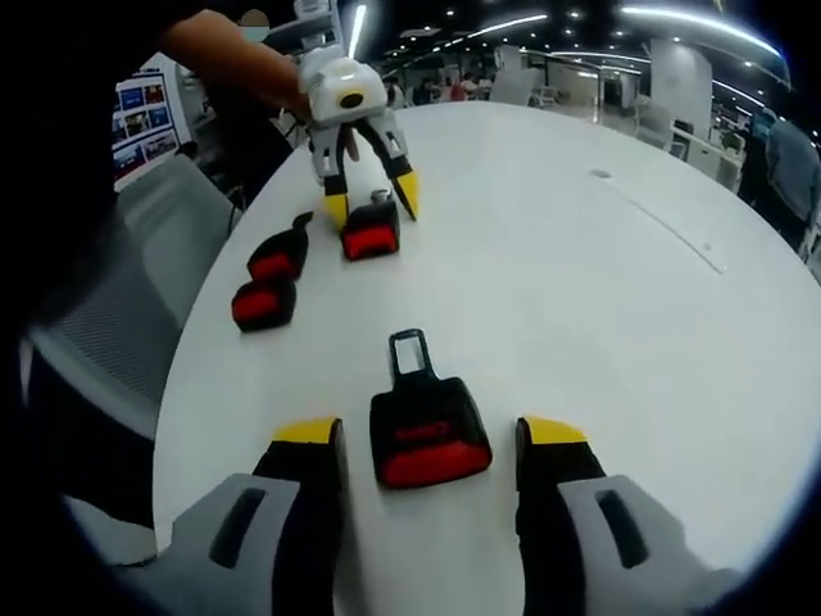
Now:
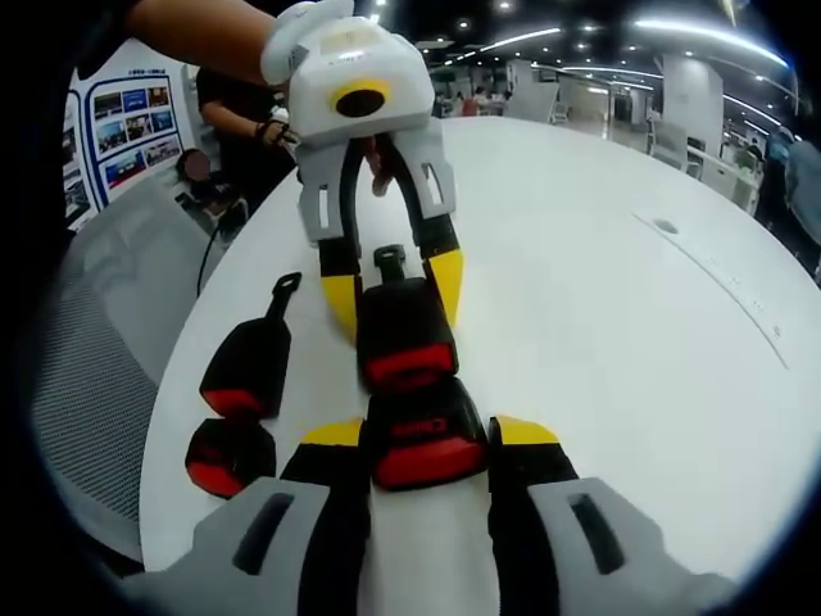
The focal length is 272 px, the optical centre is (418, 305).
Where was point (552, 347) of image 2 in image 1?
[479, 235]
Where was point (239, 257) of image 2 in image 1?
[259, 214]
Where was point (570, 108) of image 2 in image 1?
[559, 92]
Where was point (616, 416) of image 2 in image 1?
[521, 267]
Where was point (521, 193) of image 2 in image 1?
[481, 159]
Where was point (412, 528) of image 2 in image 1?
[385, 319]
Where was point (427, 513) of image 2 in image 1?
[395, 311]
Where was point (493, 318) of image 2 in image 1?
[442, 224]
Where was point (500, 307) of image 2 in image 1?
[448, 219]
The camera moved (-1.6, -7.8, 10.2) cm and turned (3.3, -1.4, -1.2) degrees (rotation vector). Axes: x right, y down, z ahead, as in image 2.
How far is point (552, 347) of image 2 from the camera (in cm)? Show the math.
In image 1: (479, 235)
Lens distortion: too large to triangulate
Estimated depth ~ 15.2 cm
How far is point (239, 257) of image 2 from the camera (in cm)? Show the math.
In image 1: (259, 214)
Lens distortion: too large to triangulate
Estimated depth ~ 33.3 cm
